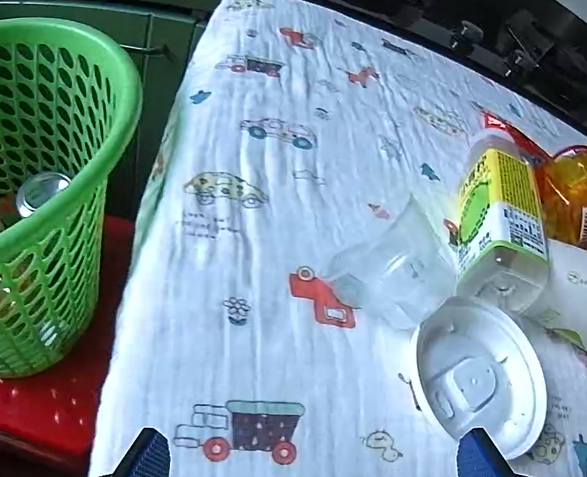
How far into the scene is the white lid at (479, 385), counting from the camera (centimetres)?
~21.8 cm
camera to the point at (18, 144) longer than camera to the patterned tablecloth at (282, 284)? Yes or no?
Yes
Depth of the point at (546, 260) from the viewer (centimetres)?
~22.4 cm
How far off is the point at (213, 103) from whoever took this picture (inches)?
~12.1 in
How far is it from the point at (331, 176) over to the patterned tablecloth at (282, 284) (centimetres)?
~9.6 cm
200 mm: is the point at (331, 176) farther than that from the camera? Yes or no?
Yes
